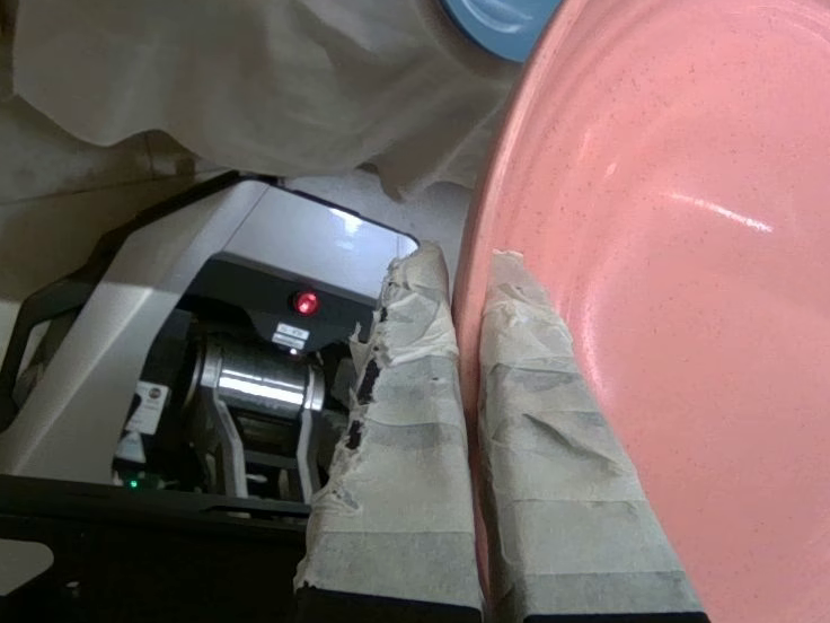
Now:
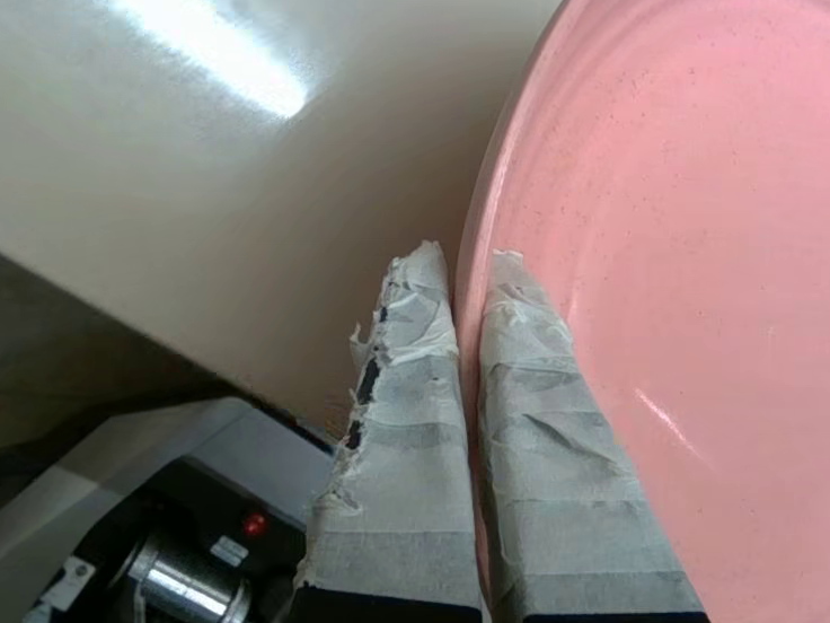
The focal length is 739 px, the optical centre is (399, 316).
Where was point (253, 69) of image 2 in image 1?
out of view
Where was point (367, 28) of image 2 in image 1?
out of view
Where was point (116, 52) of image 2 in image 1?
out of view
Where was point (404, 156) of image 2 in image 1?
out of view
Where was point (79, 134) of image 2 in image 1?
out of view
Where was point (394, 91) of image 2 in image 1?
out of view
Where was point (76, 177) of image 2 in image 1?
out of view
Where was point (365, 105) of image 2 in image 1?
out of view
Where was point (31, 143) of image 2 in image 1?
out of view
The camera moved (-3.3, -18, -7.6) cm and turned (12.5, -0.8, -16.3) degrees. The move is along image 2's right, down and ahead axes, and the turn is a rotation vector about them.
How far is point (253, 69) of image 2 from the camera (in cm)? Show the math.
Same point in image 1: out of view, so can't triangulate
Estimated depth ≈ 19.9 cm
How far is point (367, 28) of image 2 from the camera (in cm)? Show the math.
Same point in image 1: out of view, so can't triangulate
Estimated depth ≈ 21.0 cm
